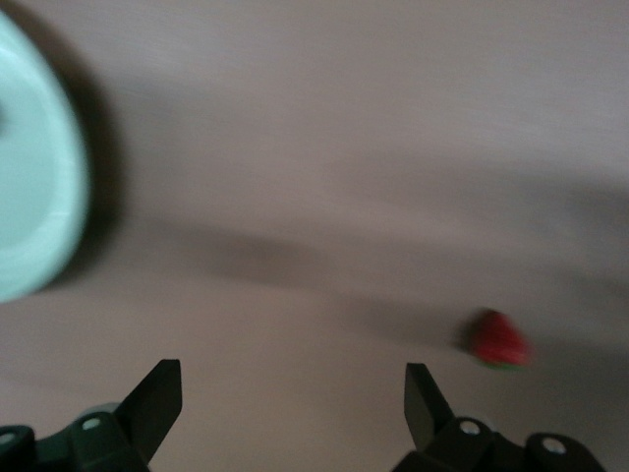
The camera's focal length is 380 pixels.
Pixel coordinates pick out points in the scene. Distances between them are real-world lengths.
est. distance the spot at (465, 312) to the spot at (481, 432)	17.2 cm
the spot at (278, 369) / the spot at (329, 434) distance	7.2 cm
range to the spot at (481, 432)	10.2 cm
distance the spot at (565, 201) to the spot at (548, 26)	10.2 cm
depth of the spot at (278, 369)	28.8 cm
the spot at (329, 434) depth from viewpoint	30.4 cm
